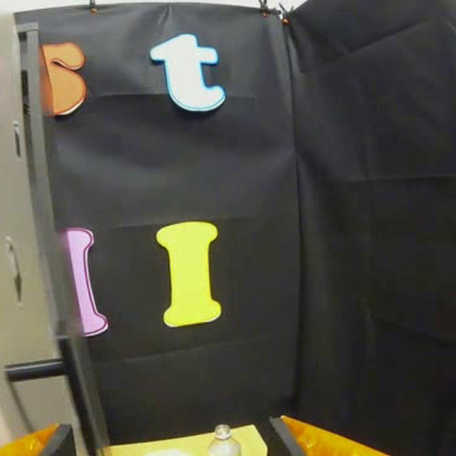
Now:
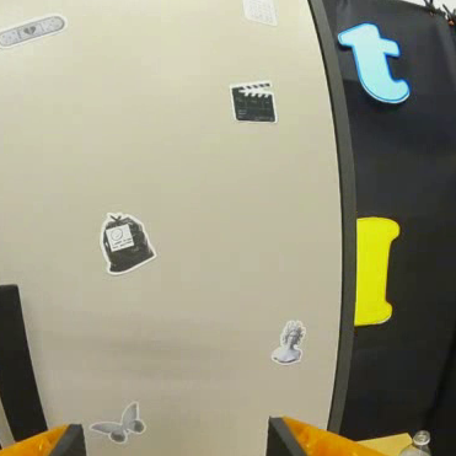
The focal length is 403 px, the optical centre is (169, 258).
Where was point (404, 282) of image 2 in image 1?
[231, 280]
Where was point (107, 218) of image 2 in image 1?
moved
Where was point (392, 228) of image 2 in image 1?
[209, 230]
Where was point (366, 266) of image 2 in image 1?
[183, 269]
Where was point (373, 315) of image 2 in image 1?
[199, 314]
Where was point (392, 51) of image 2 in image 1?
[210, 58]
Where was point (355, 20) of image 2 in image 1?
[174, 32]
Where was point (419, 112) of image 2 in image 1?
[239, 115]
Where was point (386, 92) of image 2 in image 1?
[197, 101]
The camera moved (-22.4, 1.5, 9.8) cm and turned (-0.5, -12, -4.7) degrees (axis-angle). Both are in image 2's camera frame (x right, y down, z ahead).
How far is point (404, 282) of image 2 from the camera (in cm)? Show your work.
Same point in image 1: (231, 280)
Lens distortion: too large to triangulate
Depth by eye ≈ 87.2 cm
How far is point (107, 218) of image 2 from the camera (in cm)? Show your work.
Same point in image 1: it moved, so can't triangulate
Depth by eye ≈ 28.5 cm
